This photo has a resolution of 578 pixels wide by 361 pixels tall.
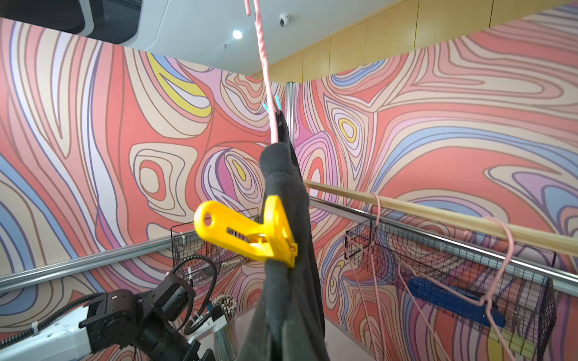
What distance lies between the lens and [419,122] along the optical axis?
0.582 metres

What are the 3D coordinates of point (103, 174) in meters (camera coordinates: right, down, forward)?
(-0.499, -0.015, 0.573)

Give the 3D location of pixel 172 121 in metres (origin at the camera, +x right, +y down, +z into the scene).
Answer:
(-0.350, -0.180, 0.660)

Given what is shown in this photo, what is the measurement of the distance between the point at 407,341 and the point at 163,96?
107.6 cm

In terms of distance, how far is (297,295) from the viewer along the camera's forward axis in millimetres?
79

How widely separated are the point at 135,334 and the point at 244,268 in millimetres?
584

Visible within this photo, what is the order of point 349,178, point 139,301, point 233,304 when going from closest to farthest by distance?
point 139,301, point 233,304, point 349,178

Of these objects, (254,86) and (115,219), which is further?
(254,86)

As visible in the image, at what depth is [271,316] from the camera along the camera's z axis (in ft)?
0.222

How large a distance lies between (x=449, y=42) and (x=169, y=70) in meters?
0.791

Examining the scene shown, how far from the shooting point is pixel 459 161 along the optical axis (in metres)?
0.520

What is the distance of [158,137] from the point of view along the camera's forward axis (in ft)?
2.110

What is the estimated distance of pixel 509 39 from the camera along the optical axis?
441 mm

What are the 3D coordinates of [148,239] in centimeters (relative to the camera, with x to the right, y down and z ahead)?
(-43.1, 18.4, 66.8)

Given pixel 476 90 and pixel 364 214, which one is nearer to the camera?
pixel 476 90

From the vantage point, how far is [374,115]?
67.8 cm

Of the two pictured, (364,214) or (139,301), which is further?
(364,214)

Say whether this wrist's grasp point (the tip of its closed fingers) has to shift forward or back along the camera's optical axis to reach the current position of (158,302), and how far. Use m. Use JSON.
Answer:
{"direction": "forward", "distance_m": 0.302}

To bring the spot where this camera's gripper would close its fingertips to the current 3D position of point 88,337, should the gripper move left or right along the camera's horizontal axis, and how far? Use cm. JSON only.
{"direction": "left", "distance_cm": 31.1}

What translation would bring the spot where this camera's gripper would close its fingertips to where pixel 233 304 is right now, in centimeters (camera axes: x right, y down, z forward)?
(-15.4, 33.7, 57.9)

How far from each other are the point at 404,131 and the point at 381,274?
45.8cm

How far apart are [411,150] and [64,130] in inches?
37.27

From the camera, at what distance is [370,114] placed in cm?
68.7

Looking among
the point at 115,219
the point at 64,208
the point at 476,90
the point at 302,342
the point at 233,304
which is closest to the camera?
the point at 302,342

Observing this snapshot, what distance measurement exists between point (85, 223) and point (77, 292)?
18.9 cm

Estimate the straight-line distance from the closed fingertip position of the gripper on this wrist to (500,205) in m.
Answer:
0.634

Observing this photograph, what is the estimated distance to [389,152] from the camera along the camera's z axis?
0.653m
